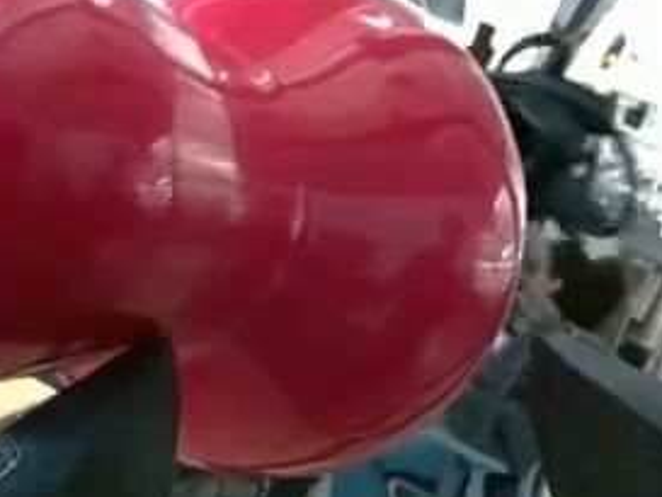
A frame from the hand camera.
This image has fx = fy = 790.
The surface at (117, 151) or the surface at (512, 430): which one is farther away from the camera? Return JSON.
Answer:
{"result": "surface at (512, 430)"}
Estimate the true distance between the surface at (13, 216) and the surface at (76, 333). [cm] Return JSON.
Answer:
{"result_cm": 1.8}
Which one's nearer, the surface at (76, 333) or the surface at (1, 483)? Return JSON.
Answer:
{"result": "surface at (1, 483)"}
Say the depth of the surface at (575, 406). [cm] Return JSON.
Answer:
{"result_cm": 9.2}
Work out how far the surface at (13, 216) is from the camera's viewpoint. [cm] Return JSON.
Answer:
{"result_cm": 8.5}
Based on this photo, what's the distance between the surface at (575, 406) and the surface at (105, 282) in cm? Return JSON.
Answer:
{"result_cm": 5.7}
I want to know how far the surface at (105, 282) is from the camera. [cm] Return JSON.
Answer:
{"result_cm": 9.5}
